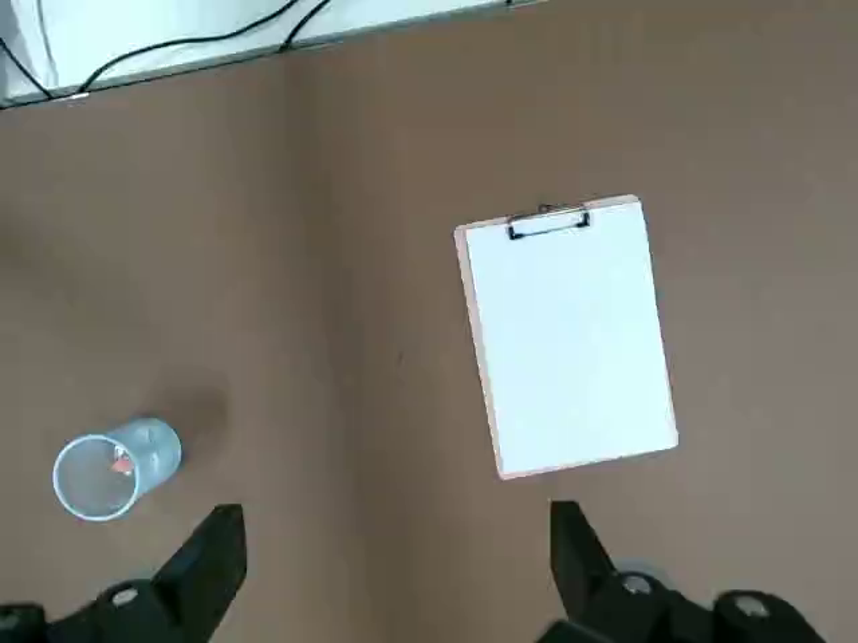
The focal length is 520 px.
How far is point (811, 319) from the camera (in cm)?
62.3
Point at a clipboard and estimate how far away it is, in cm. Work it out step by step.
Location: (555, 275)
Edge pixels: (545, 205), (592, 462)
Span in the image = sqrt((592 - 545)^2 + (462 - 205)^2) = 261 px
Real span ≈ 31.5 cm
Distance from the camera = focal length * real span / span in the image = 520 * 31.5 / 261 = 62.8 cm
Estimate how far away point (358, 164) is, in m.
0.615
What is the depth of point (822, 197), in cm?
61.8
